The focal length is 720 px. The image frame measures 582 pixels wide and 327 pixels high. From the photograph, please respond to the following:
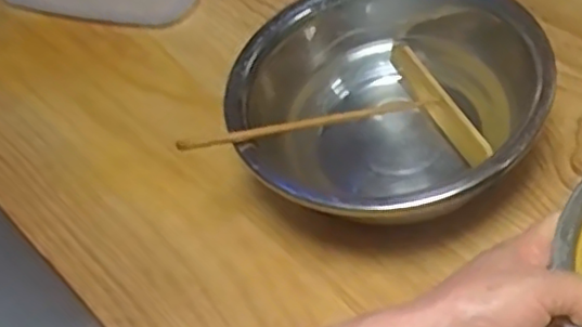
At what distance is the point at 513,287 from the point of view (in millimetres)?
316

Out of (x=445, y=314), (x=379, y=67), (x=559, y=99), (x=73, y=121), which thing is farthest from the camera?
(x=73, y=121)

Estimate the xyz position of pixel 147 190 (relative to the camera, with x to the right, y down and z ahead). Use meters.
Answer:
(-0.133, 0.025, 0.732)

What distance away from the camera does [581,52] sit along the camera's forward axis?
680 millimetres

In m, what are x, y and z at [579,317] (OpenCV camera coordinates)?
(0.136, 0.074, 0.324)

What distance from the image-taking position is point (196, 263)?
26.59 inches

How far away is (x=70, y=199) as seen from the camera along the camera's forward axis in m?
0.75

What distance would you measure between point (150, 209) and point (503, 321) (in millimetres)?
463

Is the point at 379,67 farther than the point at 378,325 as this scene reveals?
Yes

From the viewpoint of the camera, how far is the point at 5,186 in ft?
2.56

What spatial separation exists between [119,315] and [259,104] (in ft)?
0.72

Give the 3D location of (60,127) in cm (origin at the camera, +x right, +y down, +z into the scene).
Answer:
(-24.8, -4.1, 85.8)

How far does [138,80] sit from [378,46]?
305 mm

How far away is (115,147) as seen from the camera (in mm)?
783

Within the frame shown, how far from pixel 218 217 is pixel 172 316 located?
0.10 meters

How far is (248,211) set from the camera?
0.67 m

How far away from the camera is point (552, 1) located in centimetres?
72.4

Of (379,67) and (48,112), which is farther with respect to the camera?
(48,112)

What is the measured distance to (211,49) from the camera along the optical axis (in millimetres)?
882

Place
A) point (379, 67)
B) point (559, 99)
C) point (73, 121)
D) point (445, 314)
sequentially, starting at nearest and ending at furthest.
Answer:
1. point (445, 314)
2. point (559, 99)
3. point (379, 67)
4. point (73, 121)

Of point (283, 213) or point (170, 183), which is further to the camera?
point (170, 183)

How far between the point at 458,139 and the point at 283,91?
17.2 centimetres

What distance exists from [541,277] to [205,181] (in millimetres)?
448
